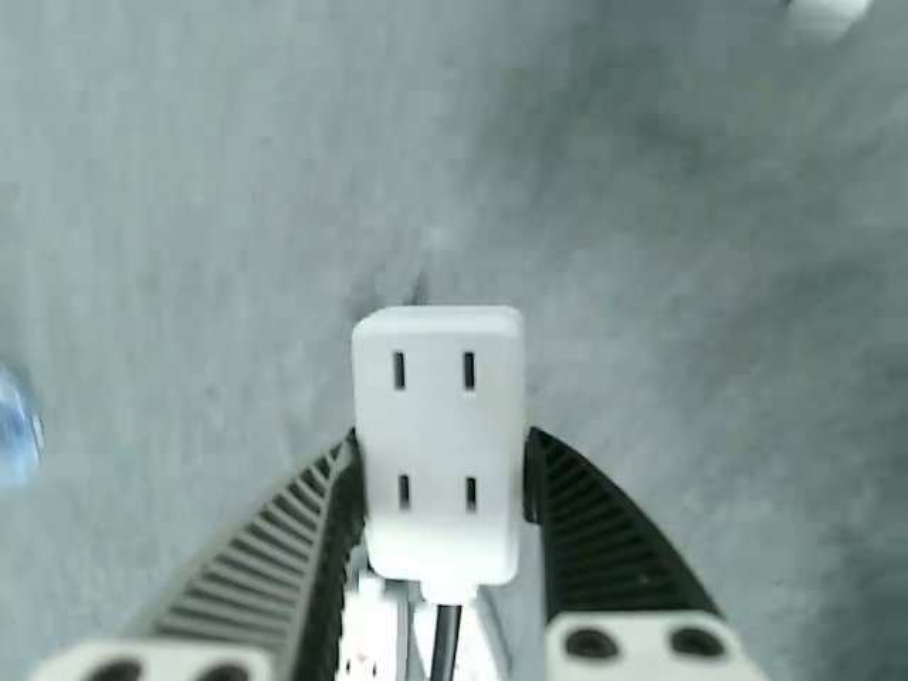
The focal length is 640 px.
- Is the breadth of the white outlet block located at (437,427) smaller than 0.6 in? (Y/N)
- N
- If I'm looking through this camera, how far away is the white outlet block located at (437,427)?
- Its depth is about 11.9 cm.
